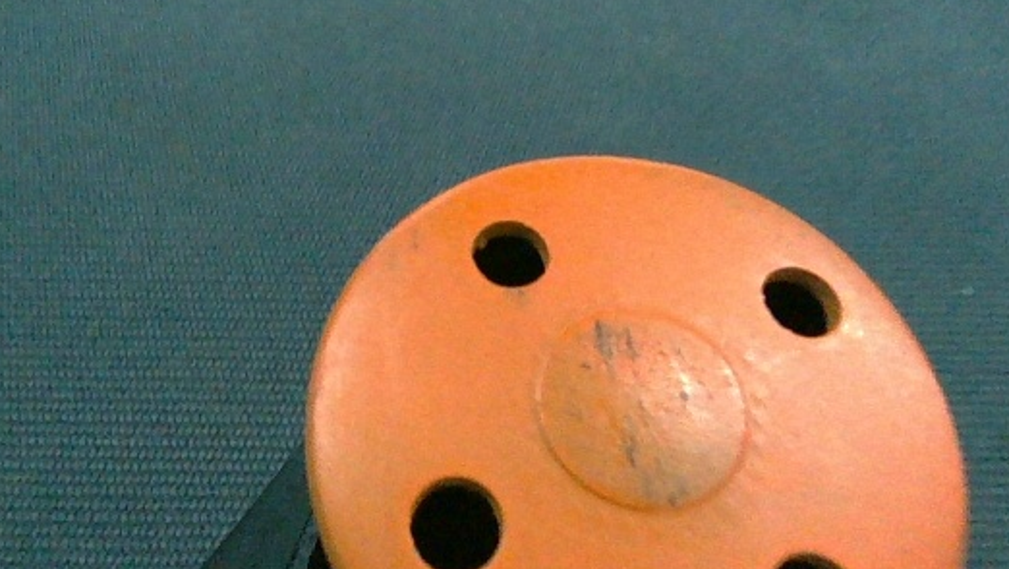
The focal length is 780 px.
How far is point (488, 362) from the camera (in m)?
0.07
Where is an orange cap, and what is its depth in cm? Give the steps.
Location: (638, 440)
Endpoints: (308, 432), (953, 432)
Span in pixels = 953 - 308 = 645 px
Real span ≈ 5.4 cm
Distance = focal length * real span / span in pixels = 780 * 5.4 / 645 = 6.5 cm
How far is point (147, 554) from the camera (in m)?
0.14
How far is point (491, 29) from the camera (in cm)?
25.2
